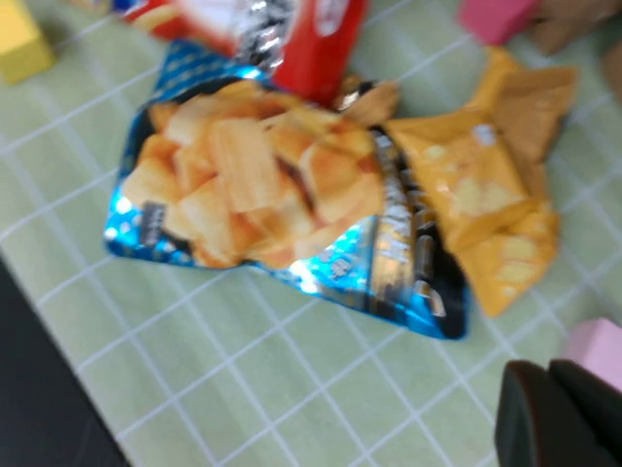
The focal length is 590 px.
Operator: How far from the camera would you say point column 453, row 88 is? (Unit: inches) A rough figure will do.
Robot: 17 in, roughly.
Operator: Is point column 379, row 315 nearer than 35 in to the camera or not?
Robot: yes
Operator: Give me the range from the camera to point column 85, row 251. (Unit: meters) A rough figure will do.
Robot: Maybe 0.37 m.
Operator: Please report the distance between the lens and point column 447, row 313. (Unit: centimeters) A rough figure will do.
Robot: It's roughly 38 cm from the lens.
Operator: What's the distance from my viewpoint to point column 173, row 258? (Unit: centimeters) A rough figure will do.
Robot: 35 cm or so.
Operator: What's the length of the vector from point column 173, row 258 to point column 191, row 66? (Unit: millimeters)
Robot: 128 mm
